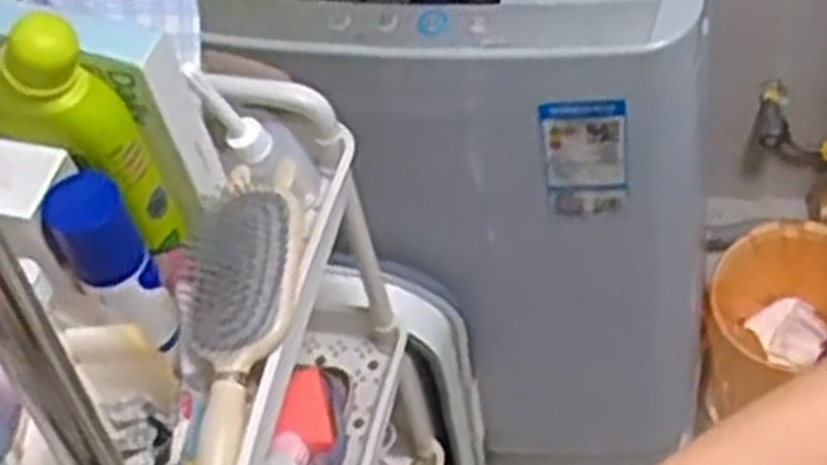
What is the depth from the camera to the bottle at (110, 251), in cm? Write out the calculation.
Opposite edges: (74, 173), (165, 353)
True span across the line of sight ≈ 11.3 cm
Span in the image = √((165 − 74)² + (353 − 173)²) = 202 px
Focal length ≈ 1170 px
Distance from the camera = focal length × true span ÷ span in the image = 1170 × 11.3 ÷ 202 = 65.5 cm
